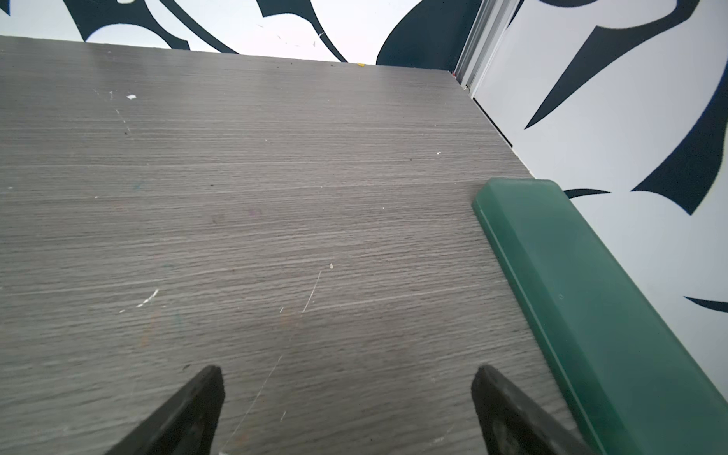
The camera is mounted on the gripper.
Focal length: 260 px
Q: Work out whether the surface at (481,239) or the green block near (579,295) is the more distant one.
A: the surface at (481,239)
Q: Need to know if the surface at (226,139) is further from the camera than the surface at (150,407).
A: yes
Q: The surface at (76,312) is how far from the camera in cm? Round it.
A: 13 cm
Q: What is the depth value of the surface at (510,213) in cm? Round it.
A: 21 cm
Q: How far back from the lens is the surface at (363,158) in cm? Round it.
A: 26 cm
